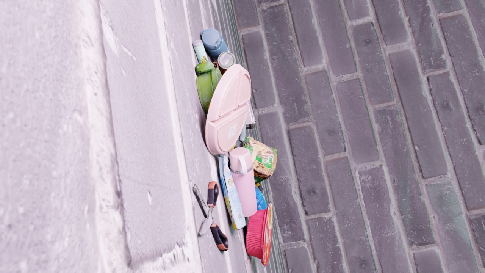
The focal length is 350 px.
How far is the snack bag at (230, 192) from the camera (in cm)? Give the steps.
Opposite edges: (219, 155), (240, 229)
Actual size parallel to the image plane ≈ 19.9 cm
Size in the image = √((240 - 219)² + (229 - 155)²) = 77 px
Depth = focal length · actual size / size in the image = 350 · 19.9 / 77 = 90.5 cm
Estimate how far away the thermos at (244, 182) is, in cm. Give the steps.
Opposite edges: (238, 147), (248, 217)
Actual size parallel to the image plane ≈ 19.6 cm
Size in the image = √((248 - 238)² + (217 - 147)²) = 71 px
Depth = focal length · actual size / size in the image = 350 · 19.6 / 71 = 96.6 cm
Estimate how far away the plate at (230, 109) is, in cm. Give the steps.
Opposite edges: (239, 64), (216, 155)
Actual size parallel to the image plane ≈ 23.0 cm
Size in the image = √((239 - 216)² + (155 - 64)²) = 94 px
Depth = focal length · actual size / size in the image = 350 · 23.0 / 94 = 85.6 cm
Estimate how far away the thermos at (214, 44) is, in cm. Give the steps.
Opposite edges: (202, 31), (217, 59)
Actual size parallel to the image plane ≈ 10.5 cm
Size in the image = √((217 - 202)² + (59 - 31)²) = 32 px
Depth = focal length · actual size / size in the image = 350 · 10.5 / 32 = 114.8 cm
